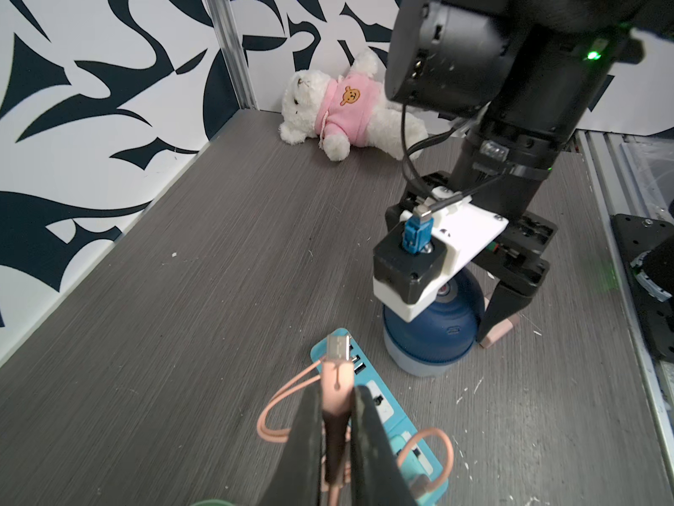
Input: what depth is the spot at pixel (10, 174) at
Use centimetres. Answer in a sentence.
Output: The estimated depth of the spot at pixel (10, 174) from the camera is 34.8 cm.
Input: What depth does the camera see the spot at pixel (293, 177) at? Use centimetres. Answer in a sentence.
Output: The range from the camera to the spot at pixel (293, 177) is 52.2 cm.
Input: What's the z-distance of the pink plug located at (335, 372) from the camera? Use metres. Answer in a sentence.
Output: The camera is separated from the pink plug located at (335, 372) by 0.089 m.
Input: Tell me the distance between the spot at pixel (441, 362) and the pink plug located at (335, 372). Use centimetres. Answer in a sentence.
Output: Measured in 3D, the distance from the spot at pixel (441, 362) to the pink plug located at (335, 372) is 20.9 cm.
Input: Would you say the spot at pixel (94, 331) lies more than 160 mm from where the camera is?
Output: yes
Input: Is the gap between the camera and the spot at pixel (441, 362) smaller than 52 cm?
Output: yes
